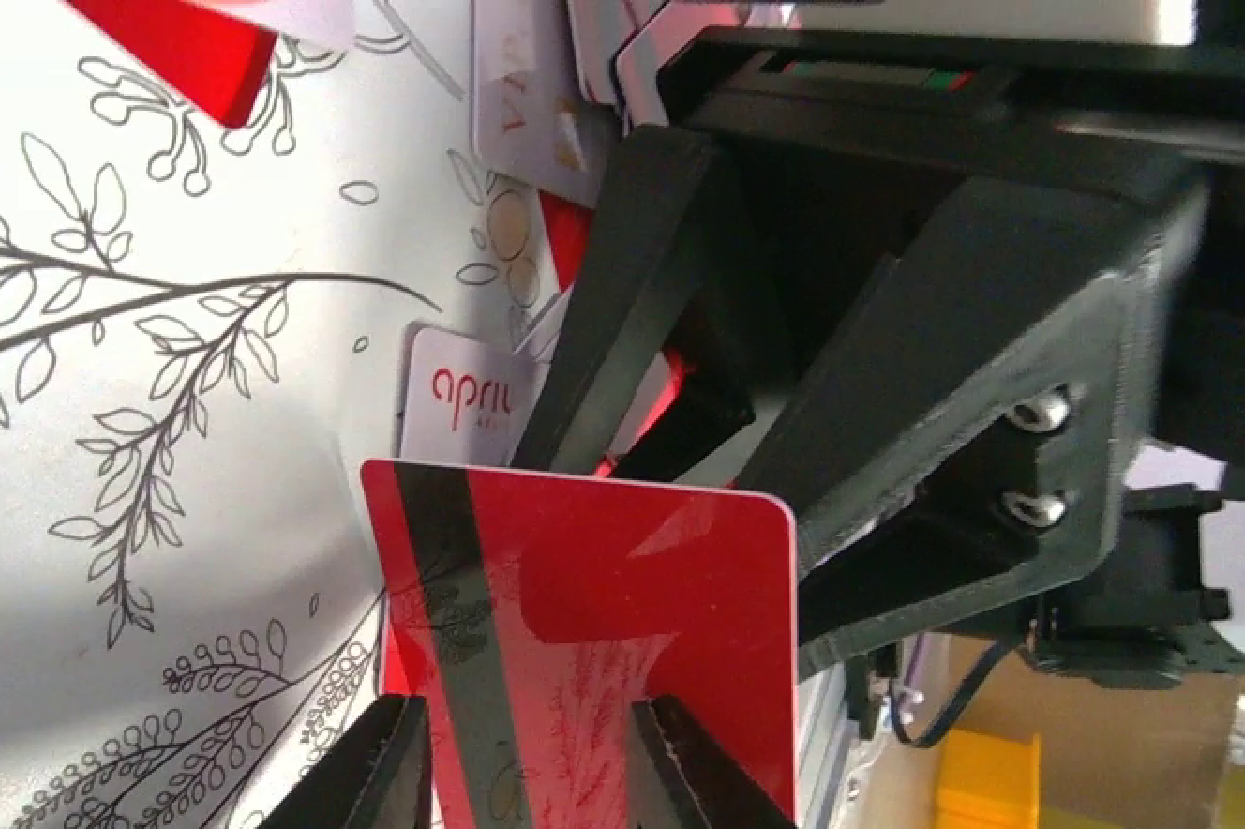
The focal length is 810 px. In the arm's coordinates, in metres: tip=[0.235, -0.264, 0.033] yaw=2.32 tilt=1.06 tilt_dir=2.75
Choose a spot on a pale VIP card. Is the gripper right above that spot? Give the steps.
Pale VIP card: pixel (544, 135)
Where the gripper would land: (357, 696)
Gap right in the image ≈ 0.044 m
Gap up in the image ≈ 0.086 m
Image right, in the arm's axes = (cos(yaw), sin(yaw)) = (cos(2.32), sin(2.32)) = (-0.681, 0.732)
Image up, in the arm's axes = (-sin(yaw), cos(yaw)) = (-0.732, -0.681)
Move = gap right * image right + gap up * image up = 0.044 * (-0.681, 0.732) + 0.086 * (-0.732, -0.681) = (-0.093, -0.026) m
New position = tip + move = (0.235, -0.264) + (-0.093, -0.026) = (0.142, -0.290) m
Distance to move = sqrt((-0.093)^2 + (-0.026)^2) = 0.097 m
Lined up (within 0.02 m)? 0.097 >= 0.02, so no
